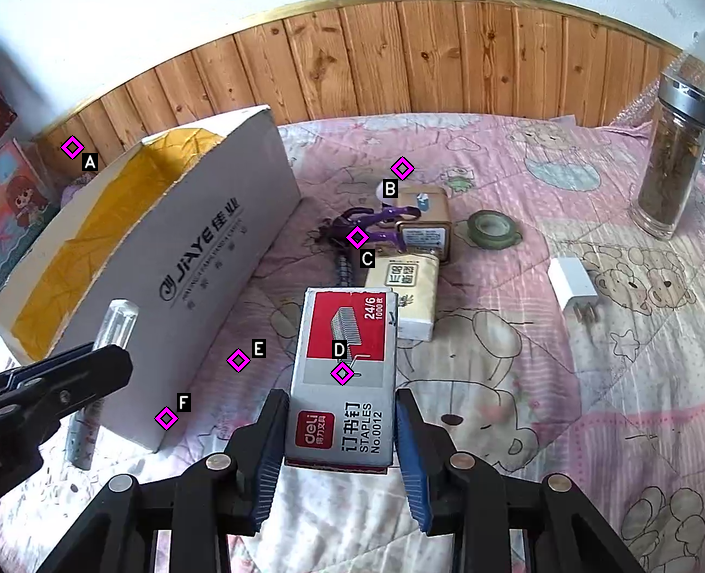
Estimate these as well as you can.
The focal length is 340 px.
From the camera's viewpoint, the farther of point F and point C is point C.
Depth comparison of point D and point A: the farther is point A.
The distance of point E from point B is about 29.4 cm.
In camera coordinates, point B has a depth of 39.5 cm.
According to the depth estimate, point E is 24.3 cm from the camera.
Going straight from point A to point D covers 94.4 cm.
